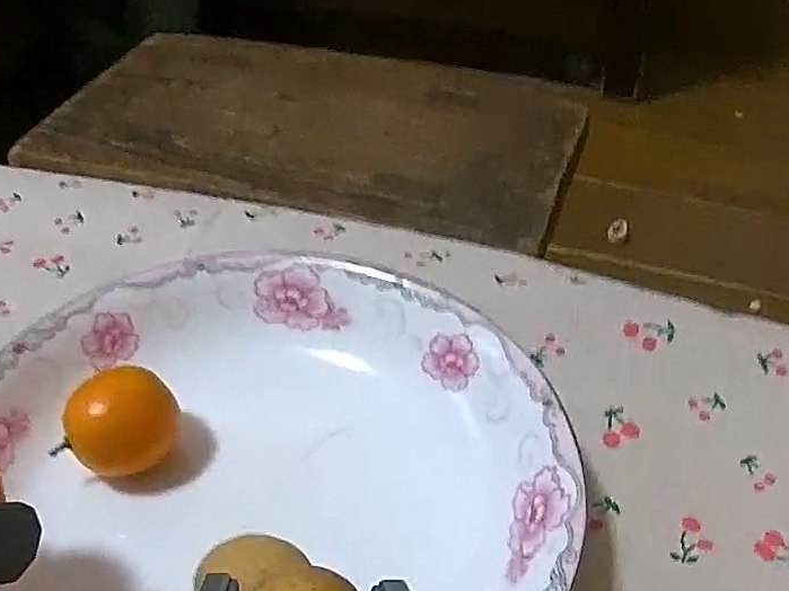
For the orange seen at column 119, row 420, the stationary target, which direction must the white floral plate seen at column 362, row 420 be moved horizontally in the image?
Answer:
left
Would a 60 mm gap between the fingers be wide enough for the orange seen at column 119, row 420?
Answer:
Yes
